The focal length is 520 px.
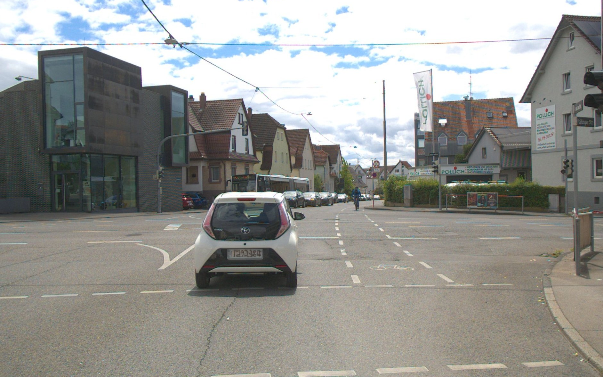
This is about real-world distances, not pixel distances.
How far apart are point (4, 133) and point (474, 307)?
123 ft

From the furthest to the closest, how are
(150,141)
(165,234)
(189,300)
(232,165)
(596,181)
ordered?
1. (232,165)
2. (596,181)
3. (150,141)
4. (165,234)
5. (189,300)

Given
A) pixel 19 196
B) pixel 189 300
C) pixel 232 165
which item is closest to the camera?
pixel 189 300

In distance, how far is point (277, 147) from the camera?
68.0m

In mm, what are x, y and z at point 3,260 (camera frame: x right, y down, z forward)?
(-6558, 1521, 11462)

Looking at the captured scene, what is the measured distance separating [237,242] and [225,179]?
45.1 meters

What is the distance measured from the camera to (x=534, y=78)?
129 feet

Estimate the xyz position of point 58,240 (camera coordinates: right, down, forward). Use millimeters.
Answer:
(-7410, 1503, 15820)

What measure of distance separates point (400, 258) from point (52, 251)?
8.67 metres

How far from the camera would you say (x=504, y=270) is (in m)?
10.3

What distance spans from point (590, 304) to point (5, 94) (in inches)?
1626

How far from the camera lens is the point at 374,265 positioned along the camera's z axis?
424 inches

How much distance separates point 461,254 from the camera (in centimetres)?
1286

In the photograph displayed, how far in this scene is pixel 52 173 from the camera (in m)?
33.2

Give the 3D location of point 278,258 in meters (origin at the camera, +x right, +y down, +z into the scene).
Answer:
(-0.34, 0.98, 7.55)

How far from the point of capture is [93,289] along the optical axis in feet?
27.2

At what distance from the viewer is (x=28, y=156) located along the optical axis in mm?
33936

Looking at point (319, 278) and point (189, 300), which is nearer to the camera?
point (189, 300)

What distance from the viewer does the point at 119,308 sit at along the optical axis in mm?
6865

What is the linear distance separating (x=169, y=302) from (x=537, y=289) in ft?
18.7

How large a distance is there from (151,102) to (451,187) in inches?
910

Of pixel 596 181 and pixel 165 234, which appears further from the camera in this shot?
pixel 596 181
